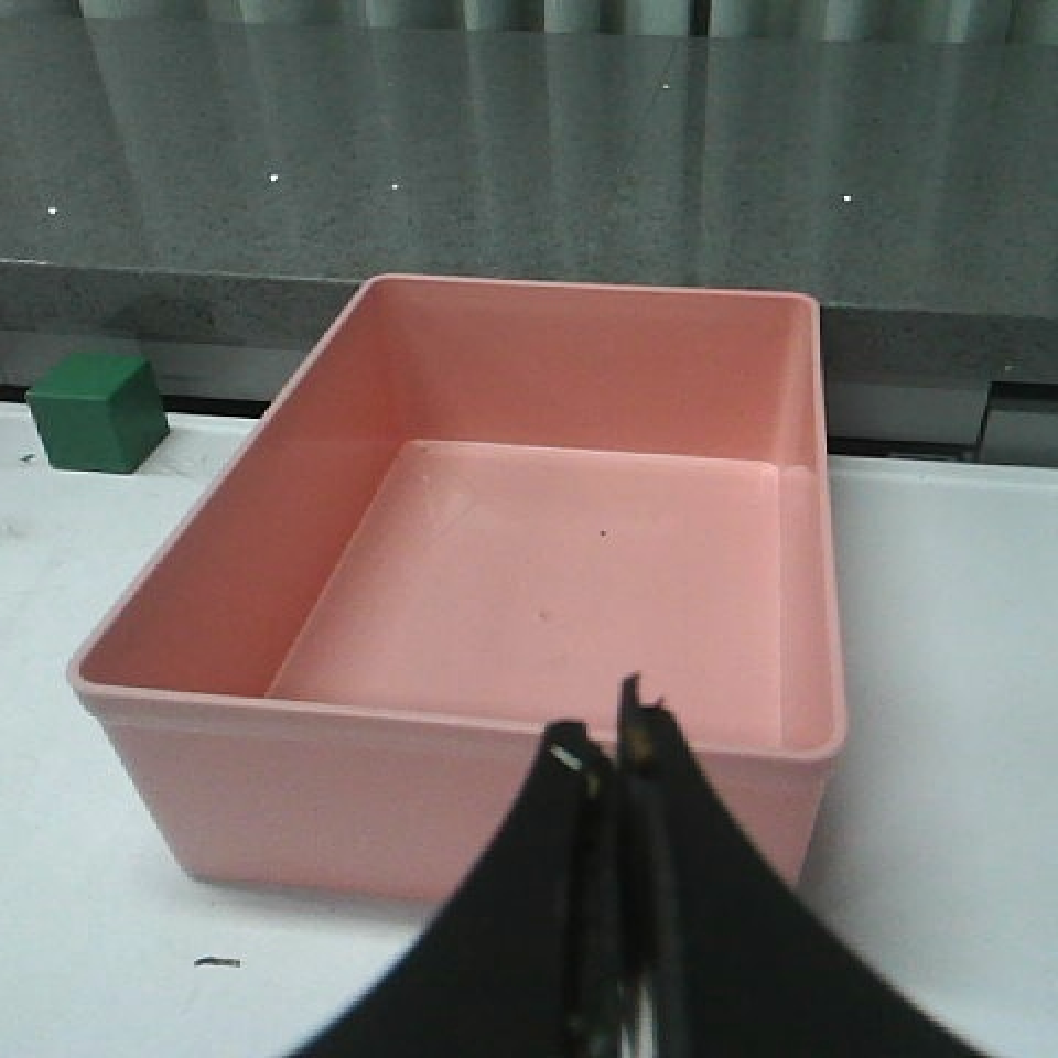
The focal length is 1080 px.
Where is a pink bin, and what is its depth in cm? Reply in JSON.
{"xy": [519, 494], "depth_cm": 58.1}
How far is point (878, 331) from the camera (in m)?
0.571
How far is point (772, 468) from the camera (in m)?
0.599
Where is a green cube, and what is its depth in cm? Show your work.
Pixel: (98, 406)
Endpoints: (96, 353), (96, 470)
Apparent size = 470 - 353 = 117 px
True size ≈ 6.6 cm
Distance from the camera = focal length * true size / apparent size = 1080 * 6.6 / 117 = 60.9 cm
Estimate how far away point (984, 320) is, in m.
0.557
